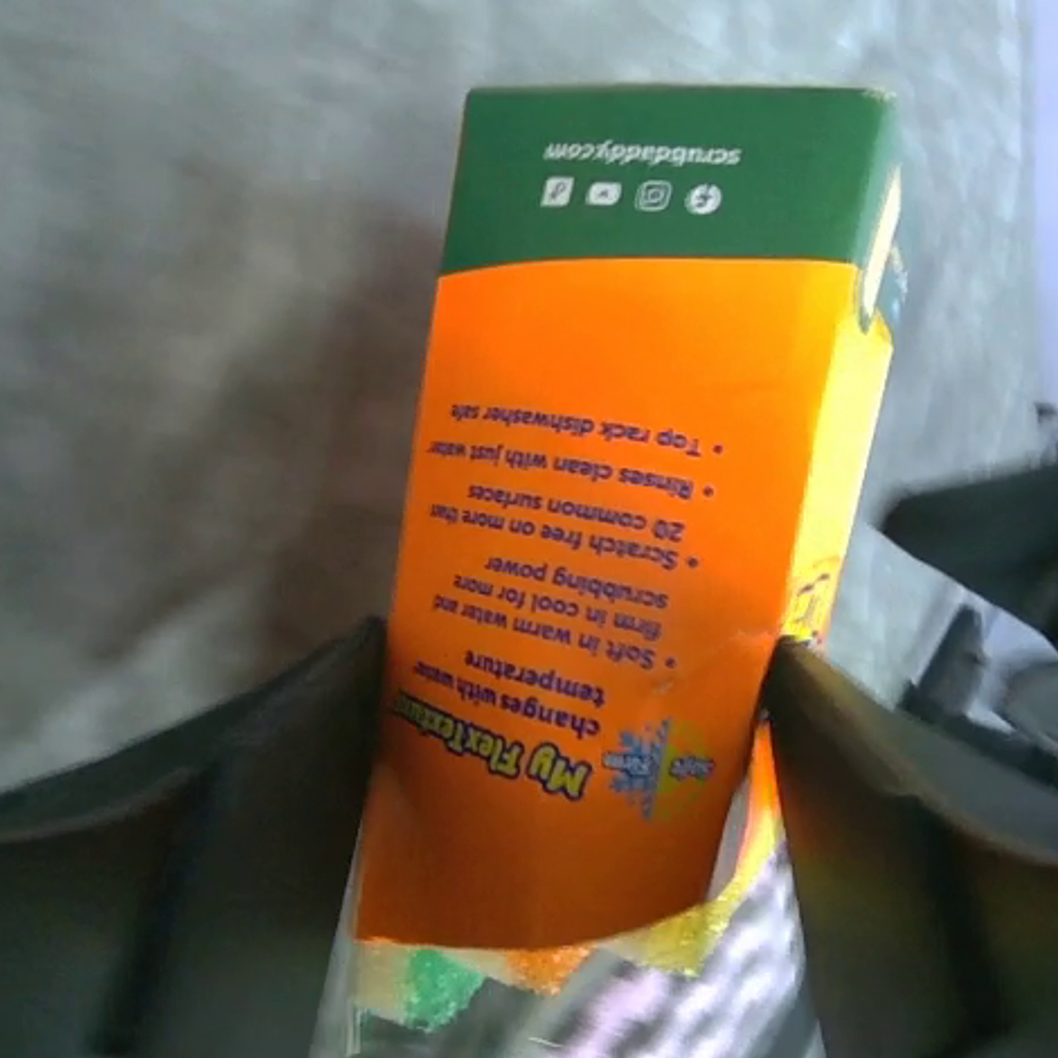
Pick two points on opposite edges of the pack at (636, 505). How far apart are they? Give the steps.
True size ≈ 12.7 cm
Edge pixels: (567, 974), (698, 89)
Size in the image = √((698 - 567)² + (974 - 89)²) = 895 px
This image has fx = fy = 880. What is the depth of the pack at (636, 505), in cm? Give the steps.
Distance from the camera = focal length · true size / size in the image = 880 · 12.7 / 895 = 12.5 cm
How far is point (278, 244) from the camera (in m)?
0.16
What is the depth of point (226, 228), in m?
0.16
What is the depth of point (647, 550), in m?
0.12
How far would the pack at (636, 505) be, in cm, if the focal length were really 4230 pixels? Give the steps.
Distance from the camera = focal length · true size / size in the image = 4230 · 12.7 / 895 = 60.0 cm
